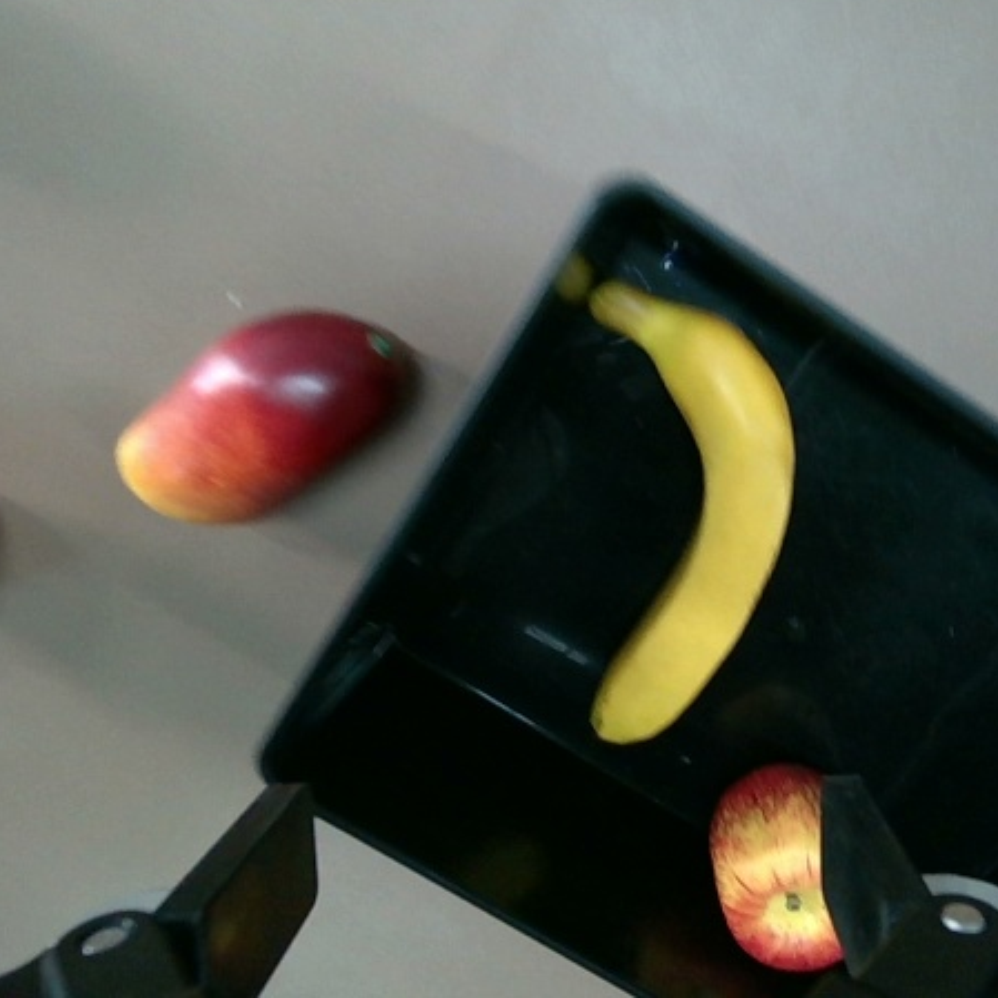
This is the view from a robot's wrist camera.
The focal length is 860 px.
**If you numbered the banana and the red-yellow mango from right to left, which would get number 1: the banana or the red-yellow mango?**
The banana.

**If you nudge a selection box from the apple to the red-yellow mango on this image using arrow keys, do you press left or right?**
Left.

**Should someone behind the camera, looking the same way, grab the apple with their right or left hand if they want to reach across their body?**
Left.

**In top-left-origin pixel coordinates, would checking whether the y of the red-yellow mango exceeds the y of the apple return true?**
No.

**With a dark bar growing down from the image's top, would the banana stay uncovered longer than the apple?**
No.

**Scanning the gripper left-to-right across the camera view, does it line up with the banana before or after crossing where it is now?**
After.

